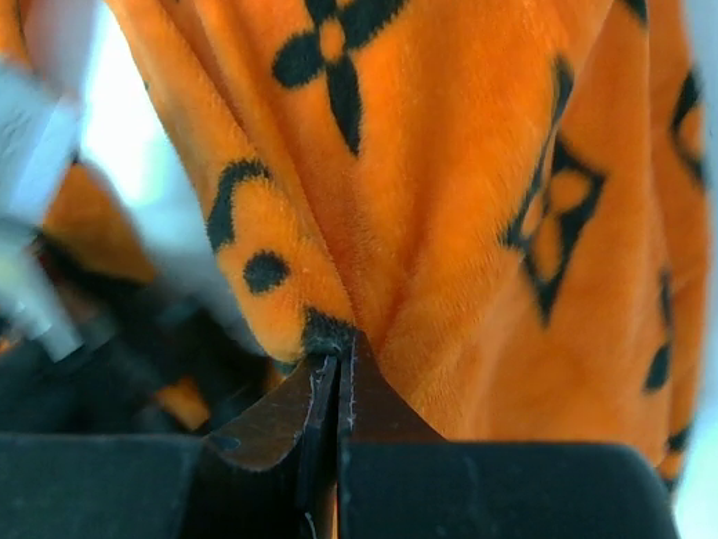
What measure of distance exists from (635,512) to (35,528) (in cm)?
3.4

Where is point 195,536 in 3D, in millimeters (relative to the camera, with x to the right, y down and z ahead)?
(-10, 17, 34)

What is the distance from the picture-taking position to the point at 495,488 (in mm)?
31

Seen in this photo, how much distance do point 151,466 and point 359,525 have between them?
0.013m

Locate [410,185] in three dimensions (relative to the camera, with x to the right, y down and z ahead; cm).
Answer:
(2.2, -3.5, 22.7)

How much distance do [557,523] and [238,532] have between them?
1.06 inches

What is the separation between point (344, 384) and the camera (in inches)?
3.99

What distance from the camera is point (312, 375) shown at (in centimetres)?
10.6

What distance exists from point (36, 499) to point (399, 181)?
206 mm

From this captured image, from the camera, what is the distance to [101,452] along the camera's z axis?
0.106 feet

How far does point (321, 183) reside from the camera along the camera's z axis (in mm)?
232

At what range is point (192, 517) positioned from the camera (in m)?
0.034

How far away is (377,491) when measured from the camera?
3.1 centimetres

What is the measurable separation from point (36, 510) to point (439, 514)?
23 mm

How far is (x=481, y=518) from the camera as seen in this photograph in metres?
0.029

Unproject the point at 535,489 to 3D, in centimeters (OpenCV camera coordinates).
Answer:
(1.0, 1.3, 3.0)

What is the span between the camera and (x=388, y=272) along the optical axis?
0.725 feet
